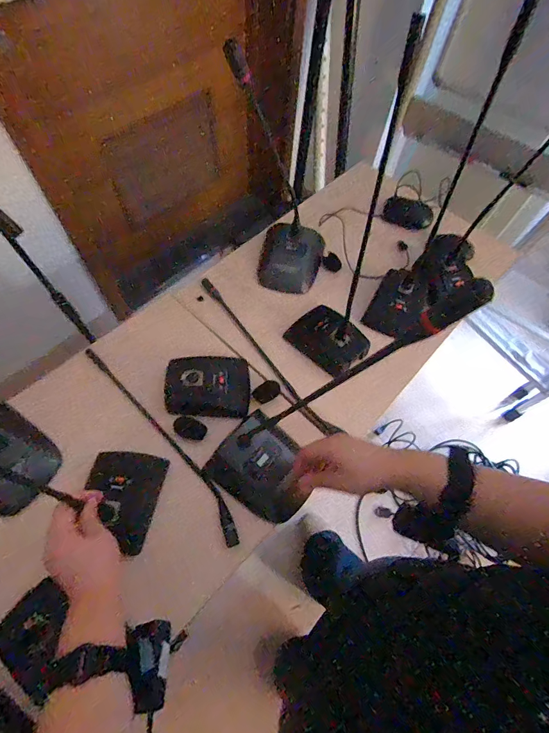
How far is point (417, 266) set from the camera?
686 mm

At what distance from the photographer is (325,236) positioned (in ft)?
2.481

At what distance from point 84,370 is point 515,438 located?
6.190ft

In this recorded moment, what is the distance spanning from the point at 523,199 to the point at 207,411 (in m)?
1.247

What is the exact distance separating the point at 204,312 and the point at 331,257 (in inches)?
11.30

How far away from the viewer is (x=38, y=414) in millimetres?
569

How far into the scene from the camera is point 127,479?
0.514 m

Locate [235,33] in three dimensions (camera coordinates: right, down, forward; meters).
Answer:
(-0.080, -0.674, 0.729)

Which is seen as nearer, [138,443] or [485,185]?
[138,443]

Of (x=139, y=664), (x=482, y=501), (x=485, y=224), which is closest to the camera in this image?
(x=139, y=664)

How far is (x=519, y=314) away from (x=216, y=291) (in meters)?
1.400

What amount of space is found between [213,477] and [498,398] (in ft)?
4.400

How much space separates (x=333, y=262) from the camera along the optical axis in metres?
0.744

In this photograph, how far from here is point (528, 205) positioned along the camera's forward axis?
114.8 cm

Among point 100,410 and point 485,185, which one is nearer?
point 100,410

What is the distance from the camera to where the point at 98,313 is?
3.962ft

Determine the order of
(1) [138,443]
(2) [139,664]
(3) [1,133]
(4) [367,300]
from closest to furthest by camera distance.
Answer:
(2) [139,664], (1) [138,443], (4) [367,300], (3) [1,133]

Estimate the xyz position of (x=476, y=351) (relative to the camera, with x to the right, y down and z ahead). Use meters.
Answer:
(0.769, -0.057, 1.375)

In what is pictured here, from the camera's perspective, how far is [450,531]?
1.305 ft

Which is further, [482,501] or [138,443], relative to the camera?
[138,443]

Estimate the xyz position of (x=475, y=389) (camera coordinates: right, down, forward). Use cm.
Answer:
(84.4, 9.6, 151.3)

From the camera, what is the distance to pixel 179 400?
0.577m

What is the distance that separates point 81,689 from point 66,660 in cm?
2.7
